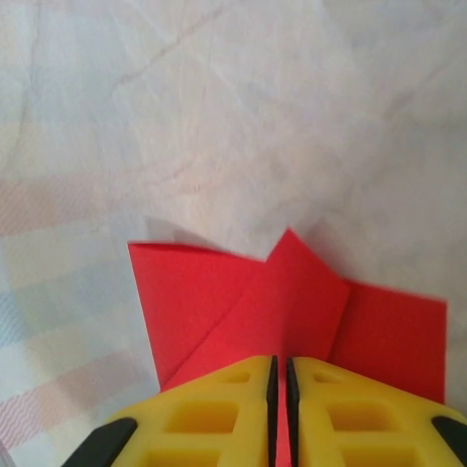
how far should the hand go to the side and up or down to be in front of the red paper at (389, 341)
Report lengths in cm. Tell me briefly. Just 1.9cm right and 2.1cm up.
distance camera the red paper at (389, 341)
Report lengths in cm. Answer in a sentence. That's 7.3cm.
